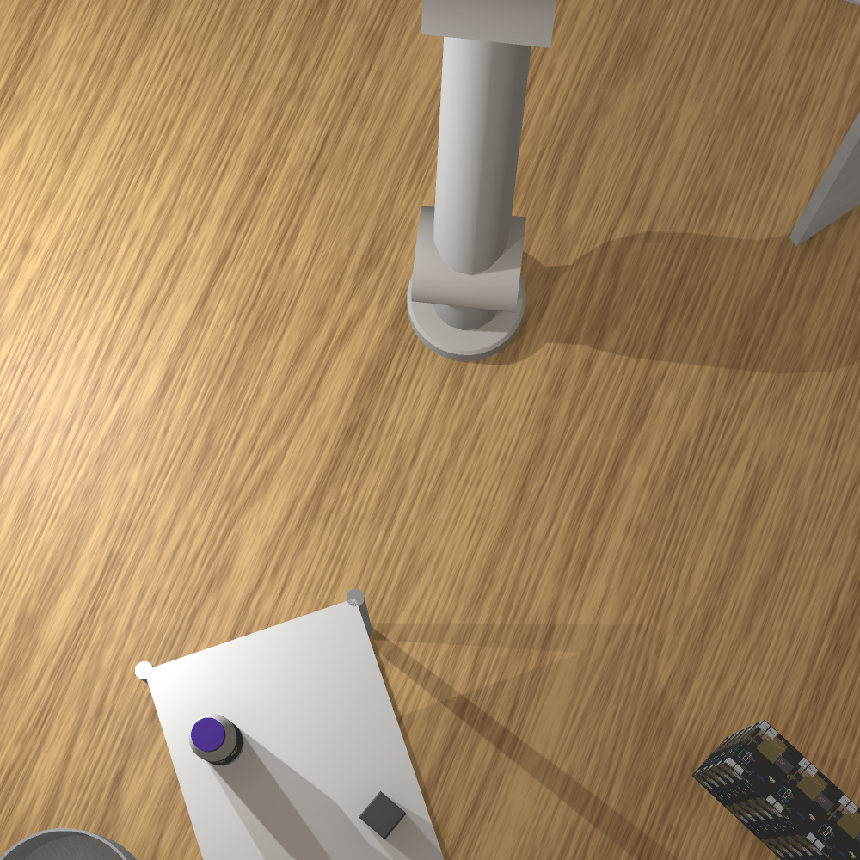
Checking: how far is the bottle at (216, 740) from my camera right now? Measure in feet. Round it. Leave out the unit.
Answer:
6
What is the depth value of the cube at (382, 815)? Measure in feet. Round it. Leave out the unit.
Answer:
6
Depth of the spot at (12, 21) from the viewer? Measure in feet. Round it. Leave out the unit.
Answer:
8
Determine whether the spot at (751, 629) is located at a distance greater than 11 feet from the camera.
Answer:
no
